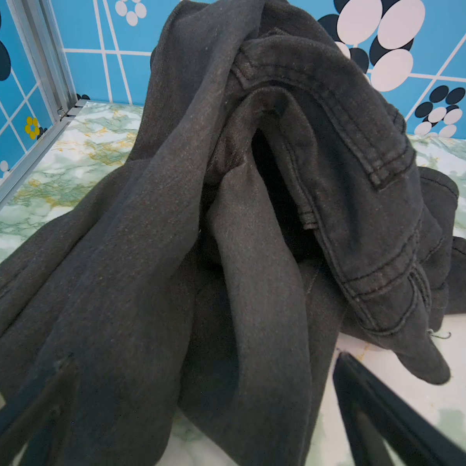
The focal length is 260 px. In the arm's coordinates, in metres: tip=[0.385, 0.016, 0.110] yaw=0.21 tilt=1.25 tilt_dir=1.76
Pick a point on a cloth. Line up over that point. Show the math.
Cloth: at (270, 220)
Spot straight below the gripper: (194, 403)
Offset right in the picture: about 0.037 m
Offset up in the picture: about 0.068 m
Picture right, in the arm's axes = (cos(yaw), sin(yaw)) = (cos(0.21), sin(0.21)) = (0.978, 0.208)
Picture up, in the arm's axes = (-sin(yaw), cos(yaw)) = (-0.208, 0.978)
Move = offset right * picture right + offset up * picture up = 0.037 * (0.978, 0.208) + 0.068 * (-0.208, 0.978) = (0.022, 0.074) m
Goal = tip + move = (0.385, 0.016) + (0.022, 0.074) = (0.407, 0.090) m
Length of the move = sqrt(0.022^2 + 0.074^2) = 0.077 m
Already lined up (within 0.02 m)? 0.077 >= 0.02, so no
